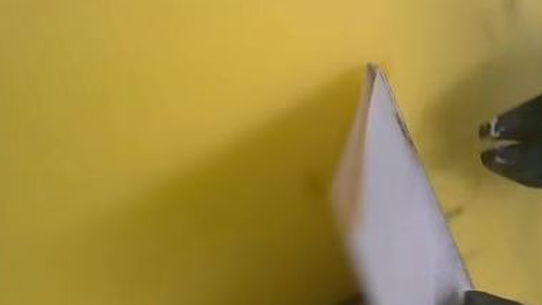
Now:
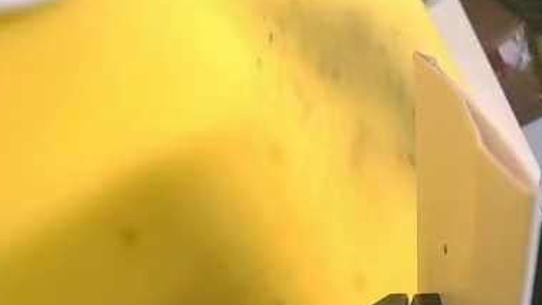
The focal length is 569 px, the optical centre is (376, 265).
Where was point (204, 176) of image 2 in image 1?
[427, 22]
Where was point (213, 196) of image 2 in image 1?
[432, 45]
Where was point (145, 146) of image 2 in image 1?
out of view
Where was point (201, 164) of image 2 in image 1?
[426, 10]
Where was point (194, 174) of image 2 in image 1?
[420, 17]
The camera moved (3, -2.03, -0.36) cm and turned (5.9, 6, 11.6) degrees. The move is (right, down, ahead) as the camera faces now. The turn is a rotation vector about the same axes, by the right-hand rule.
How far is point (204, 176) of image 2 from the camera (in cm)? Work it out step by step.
Match in image 1: (427, 22)
Lens distortion: small
Corrected for the turn = (427, 22) rotated by (-5.9, -6, -11.6) degrees = (325, 89)
Shift in x = 325 - 204 = 121 px
Pixels from centre = 325 - 376 = -51 px
Depth = (focal length * move right - pixels from centre * move ahead) / shift = (569 * 3 - (-51) * (-0.36)) / 121 = (1707 - 18.36) / 121 = 1688.64 / 121 = 14.0 cm
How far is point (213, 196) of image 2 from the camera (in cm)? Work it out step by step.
Match in image 1: (432, 45)
Lens distortion: small
Corrected for the turn = (432, 45) rotated by (-5.9, -6, -11.6) degrees = (334, 109)
Shift in x = 334 - 213 = 121 px
Pixels from centre = 334 - 376 = -42 px
Depth = (focal length * move right - pixels from centre * move ahead) / shift = (569 * 3 - (-42) * (-0.36)) / 121 = (1707 - 15.12) / 121 = 1691.88 / 121 = 14.0 cm
